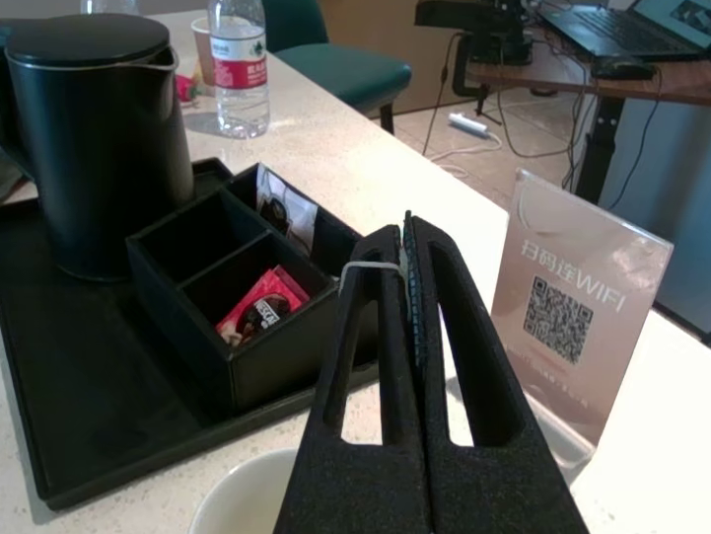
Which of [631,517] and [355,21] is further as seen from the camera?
[355,21]

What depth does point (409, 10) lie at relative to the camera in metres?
2.837

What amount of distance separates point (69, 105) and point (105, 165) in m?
0.051

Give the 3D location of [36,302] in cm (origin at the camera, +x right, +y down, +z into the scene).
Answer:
(-26.0, 2.9, 51.9)

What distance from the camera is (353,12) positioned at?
2.728 metres

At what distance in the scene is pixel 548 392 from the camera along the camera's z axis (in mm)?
418

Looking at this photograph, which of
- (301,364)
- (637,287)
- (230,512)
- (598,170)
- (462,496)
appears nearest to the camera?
(462,496)

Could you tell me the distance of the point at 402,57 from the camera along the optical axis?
9.638 ft

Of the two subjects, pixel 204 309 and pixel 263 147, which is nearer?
pixel 204 309

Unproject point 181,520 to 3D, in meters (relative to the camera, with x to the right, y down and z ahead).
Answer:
(-0.099, 0.145, 0.364)

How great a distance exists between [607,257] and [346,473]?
303 millimetres

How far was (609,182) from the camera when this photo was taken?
5.971 ft

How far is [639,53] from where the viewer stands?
1.204 meters

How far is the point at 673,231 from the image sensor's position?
169.1 cm

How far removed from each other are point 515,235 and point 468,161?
7.316 feet

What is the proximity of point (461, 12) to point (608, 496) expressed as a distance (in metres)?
1.042

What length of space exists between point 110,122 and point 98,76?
36 mm

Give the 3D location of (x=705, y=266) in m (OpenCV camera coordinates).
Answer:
(0.900, -0.003, 1.642)

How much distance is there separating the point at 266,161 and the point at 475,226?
0.259 metres

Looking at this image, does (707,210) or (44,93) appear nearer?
(44,93)

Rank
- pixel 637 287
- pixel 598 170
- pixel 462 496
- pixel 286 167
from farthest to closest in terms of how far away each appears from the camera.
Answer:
pixel 598 170 → pixel 286 167 → pixel 637 287 → pixel 462 496

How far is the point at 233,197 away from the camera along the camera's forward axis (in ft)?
1.646

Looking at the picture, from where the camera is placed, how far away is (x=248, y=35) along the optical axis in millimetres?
742
